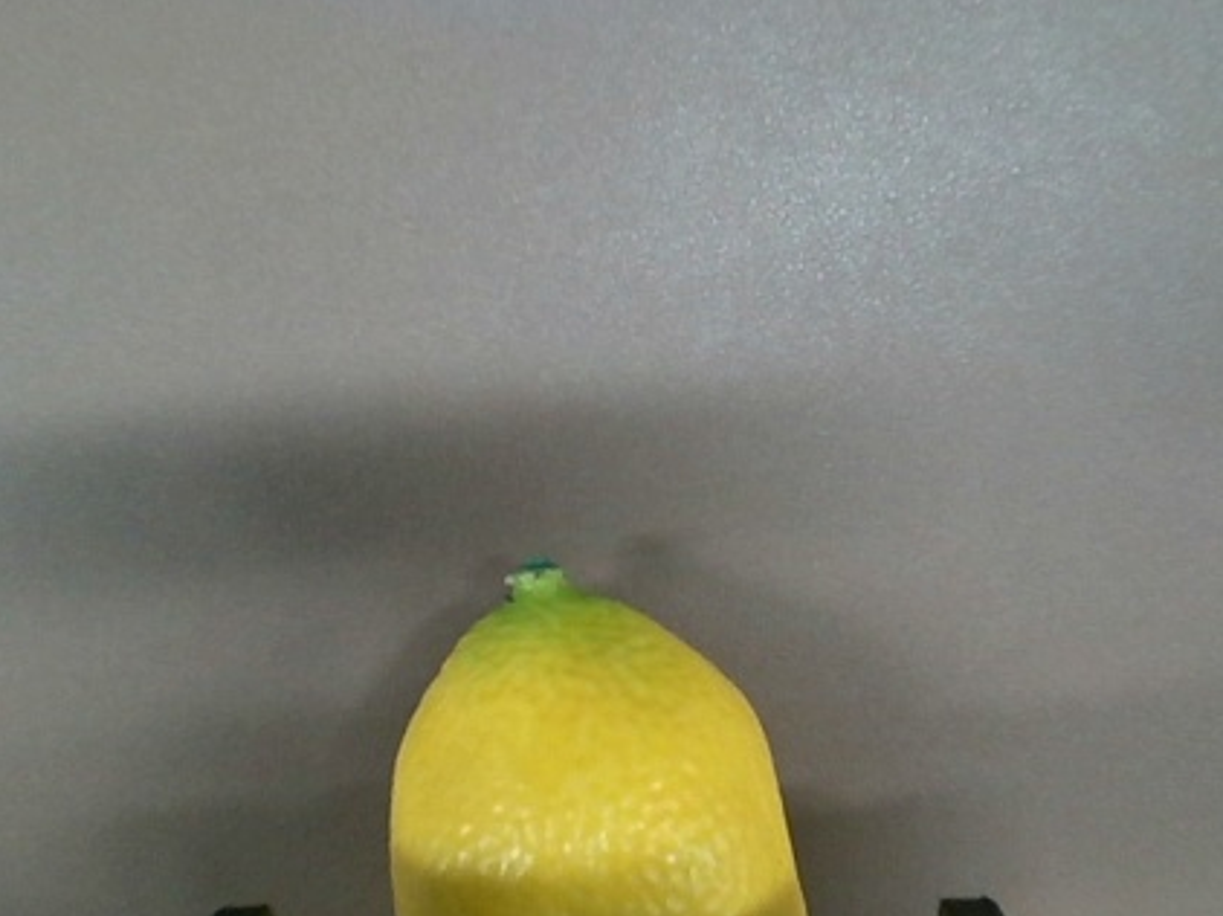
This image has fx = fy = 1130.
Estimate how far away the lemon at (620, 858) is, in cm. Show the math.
Real size ~ 5.6 cm
Edges: (398, 907), (783, 823)
Apparent size = sqrt((783 - 398)**2 + (907 - 823)**2) = 394 px
Depth = focal length * real size / apparent size = 1130 * 5.6 / 394 = 16.1 cm
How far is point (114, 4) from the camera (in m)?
0.178
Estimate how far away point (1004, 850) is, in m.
0.206
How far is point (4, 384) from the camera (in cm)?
18.7
